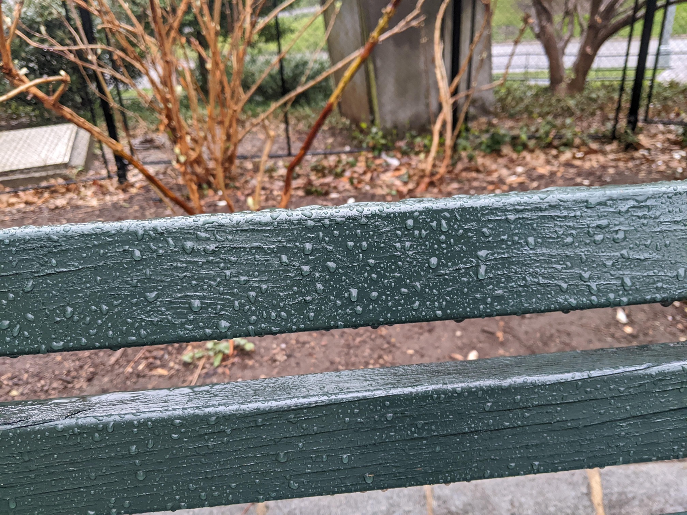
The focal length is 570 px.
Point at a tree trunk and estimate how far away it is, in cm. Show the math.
Position in the image: (584, 61)
Edge pixels: (572, 94), (595, 27)
Apparent size = √((595 − 572)² + (94 − 27)²) = 71 px
Physical size ≈ 46.2 cm
Depth = focal length × physical size ÷ apparent size = 570 × 46.2 ÷ 71 = 370.9 cm
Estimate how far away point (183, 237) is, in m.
0.991
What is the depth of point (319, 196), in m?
2.484
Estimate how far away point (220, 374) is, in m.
1.762
